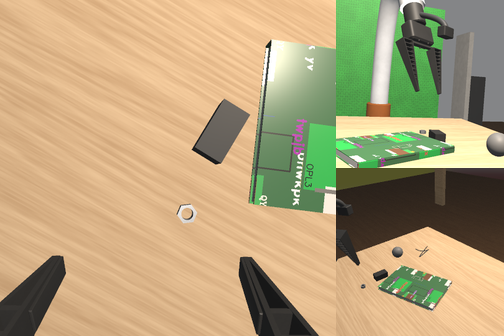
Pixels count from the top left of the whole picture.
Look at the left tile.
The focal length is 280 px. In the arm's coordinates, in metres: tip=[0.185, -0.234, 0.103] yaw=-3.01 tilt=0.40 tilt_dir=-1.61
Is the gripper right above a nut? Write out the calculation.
Nut: at (191, 218)
Where the gripper would land: (152, 228)
Error right in the picture ≈ 0.028 m
Error up in the picture ≈ 0.009 m
Picture right, in the arm's axes = (cos(yaw), sin(yaw)) = (cos(-3.01), sin(-3.01)) = (-0.991, -0.131)
Picture up, in the arm's axes = (-sin(yaw), cos(yaw)) = (0.131, -0.991)
Move = error right × picture right + error up × picture up = 0.028 × (-0.991, -0.131) + 0.009 × (0.131, -0.991) = (-0.027, -0.013) m
New position = tip + move = (0.185, -0.234) + (-0.027, -0.013) = (0.158, -0.247) m
Distance to move = √((-0.027)² + (-0.013)²) = 0.030 m
Lined up (within 0.02 m)? 0.030 ≥ 0.02, so no
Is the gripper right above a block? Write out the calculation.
Block: at (221, 132)
Where the gripper would land: (152, 228)
Error right in the picture ≈ 0.048 m
Error up in the picture ≈ 0.070 m
Picture right, in the arm's axes = (cos(yaw), sin(yaw)) = (cos(-3.01), sin(-3.01)) = (-0.991, -0.131)
Picture up, in the arm's axes = (-sin(yaw), cos(yaw)) = (0.131, -0.991)
Move = error right × picture right + error up × picture up = 0.048 × (-0.991, -0.131) + 0.070 × (0.131, -0.991) = (-0.038, -0.076) m
New position = tip + move = (0.185, -0.234) + (-0.038, -0.076) = (0.147, -0.310) m
Distance to move = √((-0.038)² + (-0.076)²) = 0.085 m
Lined up (within 0.02 m)? 0.085 ≥ 0.02, so no
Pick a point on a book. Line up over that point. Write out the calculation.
Book: at (323, 132)
Where the gripper would land: (152, 228)
Error right in the picture ≈ 0.126 m
Error up in the picture ≈ 0.072 m
Picture right, in the arm's axes = (cos(yaw), sin(yaw)) = (cos(-3.01), sin(-3.01)) = (-0.991, -0.131)
Picture up, in the arm's axes = (-sin(yaw), cos(yaw)) = (0.131, -0.991)
Move = error right × picture right + error up × picture up = 0.126 × (-0.991, -0.131) + 0.072 × (0.131, -0.991) = (-0.115, -0.088) m
New position = tip + move = (0.185, -0.234) + (-0.115, -0.088) = (0.070, -0.322) m
Distance to move = √((-0.115)² + (-0.088)²) = 0.145 m
Lined up to begin with (within 0.02 m)? 0.145 ≥ 0.02, so no
